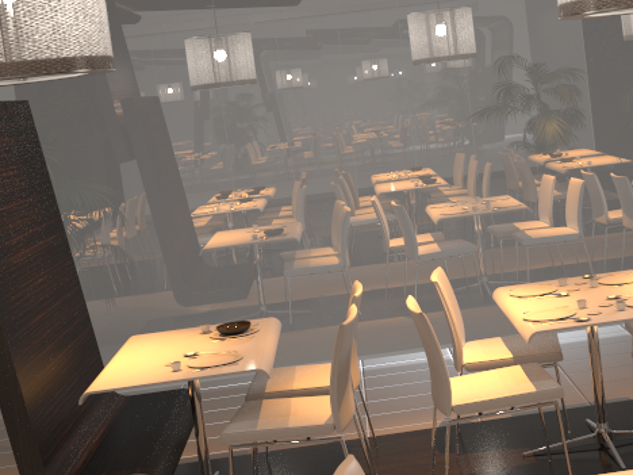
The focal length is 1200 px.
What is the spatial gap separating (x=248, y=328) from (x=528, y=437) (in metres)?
1.50

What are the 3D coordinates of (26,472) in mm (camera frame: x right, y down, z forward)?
(-1152, 938, 4999)

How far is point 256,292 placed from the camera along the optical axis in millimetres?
7924

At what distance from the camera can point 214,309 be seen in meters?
7.94

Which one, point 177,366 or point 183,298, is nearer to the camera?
point 177,366

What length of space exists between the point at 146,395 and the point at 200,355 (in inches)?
36.0

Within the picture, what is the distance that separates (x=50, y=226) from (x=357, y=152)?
2415mm

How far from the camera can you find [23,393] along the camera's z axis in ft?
16.3

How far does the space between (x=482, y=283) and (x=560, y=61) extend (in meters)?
1.56

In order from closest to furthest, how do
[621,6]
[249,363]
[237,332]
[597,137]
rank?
1. [621,6]
2. [249,363]
3. [237,332]
4. [597,137]

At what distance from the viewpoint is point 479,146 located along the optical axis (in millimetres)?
7787

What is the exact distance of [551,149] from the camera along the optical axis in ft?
25.5

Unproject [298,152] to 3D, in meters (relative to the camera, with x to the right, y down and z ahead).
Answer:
(-0.12, -0.56, 7.81)

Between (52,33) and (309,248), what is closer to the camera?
(52,33)

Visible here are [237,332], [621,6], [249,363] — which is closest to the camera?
[621,6]

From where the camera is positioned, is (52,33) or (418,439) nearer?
(52,33)

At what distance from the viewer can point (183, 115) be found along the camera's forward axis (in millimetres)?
7789

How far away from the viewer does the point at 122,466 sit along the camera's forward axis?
514 cm

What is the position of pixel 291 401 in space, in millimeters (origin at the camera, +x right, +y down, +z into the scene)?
(-108, 738, 5501)

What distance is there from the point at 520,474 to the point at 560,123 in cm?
301

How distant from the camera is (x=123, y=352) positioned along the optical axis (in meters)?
5.84

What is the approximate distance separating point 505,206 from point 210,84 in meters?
2.08

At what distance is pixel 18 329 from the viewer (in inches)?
201
